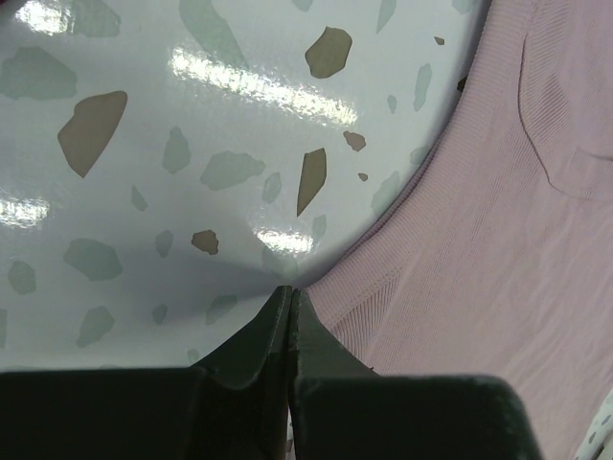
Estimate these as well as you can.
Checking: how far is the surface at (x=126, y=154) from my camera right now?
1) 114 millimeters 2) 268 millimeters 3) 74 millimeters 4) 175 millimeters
1

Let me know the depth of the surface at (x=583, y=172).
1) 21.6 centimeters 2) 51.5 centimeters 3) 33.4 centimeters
1

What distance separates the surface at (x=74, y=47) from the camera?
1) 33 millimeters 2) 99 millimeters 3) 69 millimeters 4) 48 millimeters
2

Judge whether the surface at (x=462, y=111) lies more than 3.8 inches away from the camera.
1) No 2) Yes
2

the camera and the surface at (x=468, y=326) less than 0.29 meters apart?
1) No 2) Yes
2

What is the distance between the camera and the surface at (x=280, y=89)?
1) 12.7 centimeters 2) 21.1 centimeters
1

